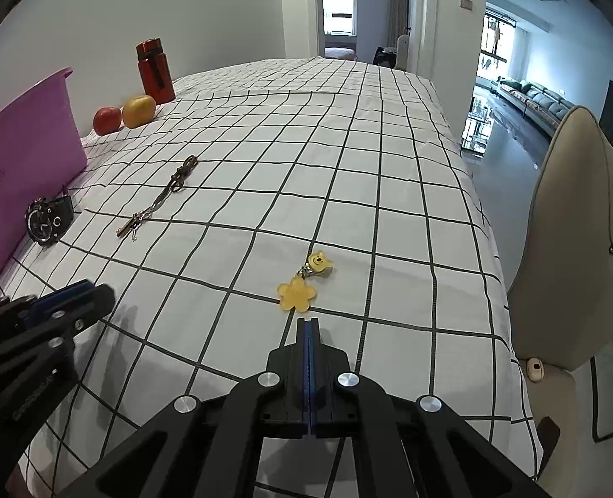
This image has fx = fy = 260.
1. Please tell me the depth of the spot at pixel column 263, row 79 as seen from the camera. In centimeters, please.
51.6 cm.
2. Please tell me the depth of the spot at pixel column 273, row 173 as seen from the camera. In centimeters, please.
22.5 cm.
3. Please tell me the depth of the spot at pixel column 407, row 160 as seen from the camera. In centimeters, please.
23.8 cm.
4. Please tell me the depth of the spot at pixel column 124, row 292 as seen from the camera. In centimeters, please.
14.5 cm.
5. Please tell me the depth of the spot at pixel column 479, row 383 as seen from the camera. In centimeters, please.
10.0 cm.
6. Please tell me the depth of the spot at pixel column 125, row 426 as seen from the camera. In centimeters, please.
8.8 cm.
